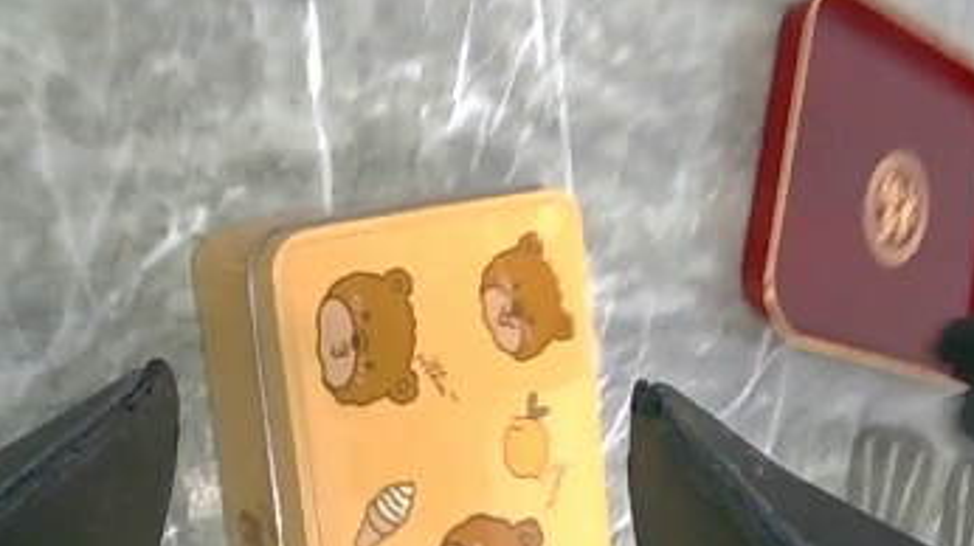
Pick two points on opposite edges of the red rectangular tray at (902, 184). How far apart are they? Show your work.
Real span ≈ 17.0 cm
Opposite edges: (875, 365), (926, 28)
Span in pixels = √((926 − 875)² + (365 − 28)²) = 341 px
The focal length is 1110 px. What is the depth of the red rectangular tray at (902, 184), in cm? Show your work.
Distance from the camera = focal length × real span ÷ span in pixels = 1110 × 17.0 ÷ 341 = 55.3 cm
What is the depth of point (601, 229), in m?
0.441
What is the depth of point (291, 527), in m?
0.310
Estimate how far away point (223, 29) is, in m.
0.342
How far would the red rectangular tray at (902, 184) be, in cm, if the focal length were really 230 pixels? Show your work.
Distance from the camera = focal length × real span ÷ span in pixels = 230 × 17.0 ÷ 341 = 11.5 cm
